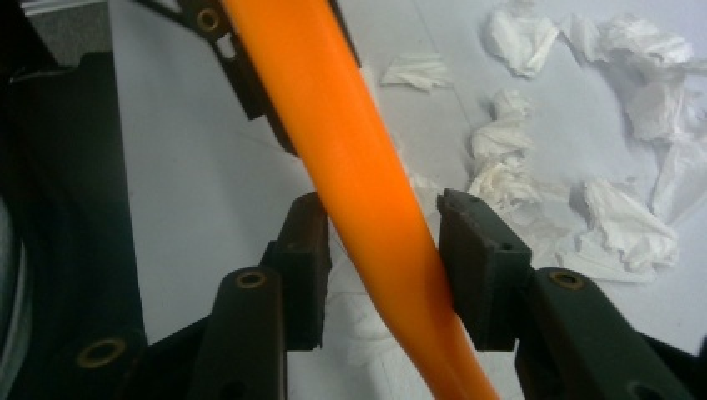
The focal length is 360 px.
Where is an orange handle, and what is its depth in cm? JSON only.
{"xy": [287, 29], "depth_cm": 7.6}
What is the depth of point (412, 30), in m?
0.238
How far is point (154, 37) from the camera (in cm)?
23.2
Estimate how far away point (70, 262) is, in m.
0.256
